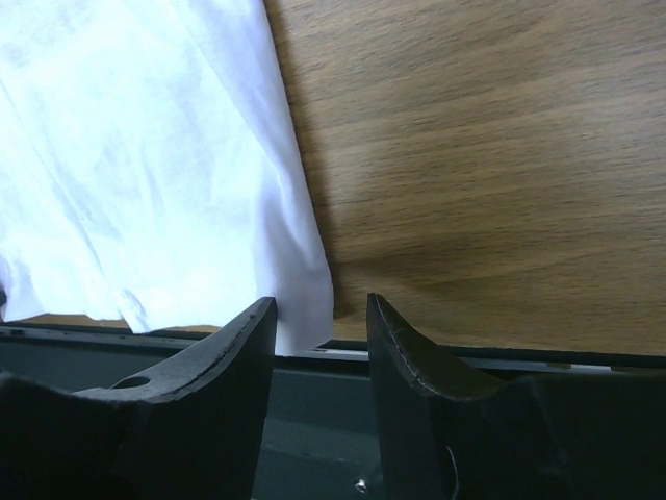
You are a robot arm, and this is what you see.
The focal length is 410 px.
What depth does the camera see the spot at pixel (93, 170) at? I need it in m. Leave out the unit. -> 0.184
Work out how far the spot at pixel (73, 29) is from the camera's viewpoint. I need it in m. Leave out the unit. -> 0.157
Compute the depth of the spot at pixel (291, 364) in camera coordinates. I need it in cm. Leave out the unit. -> 21.1
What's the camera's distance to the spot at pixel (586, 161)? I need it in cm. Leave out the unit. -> 11.8
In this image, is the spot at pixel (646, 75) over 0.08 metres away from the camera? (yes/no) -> Yes.
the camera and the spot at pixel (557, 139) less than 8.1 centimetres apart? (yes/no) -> No.
